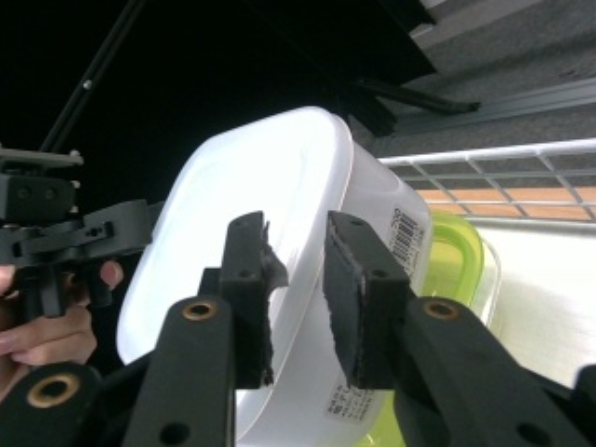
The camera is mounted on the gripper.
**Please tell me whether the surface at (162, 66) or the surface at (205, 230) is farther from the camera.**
The surface at (162, 66)

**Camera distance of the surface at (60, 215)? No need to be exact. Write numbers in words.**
Twenty-seven centimetres

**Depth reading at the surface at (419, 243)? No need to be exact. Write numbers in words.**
Sixteen centimetres

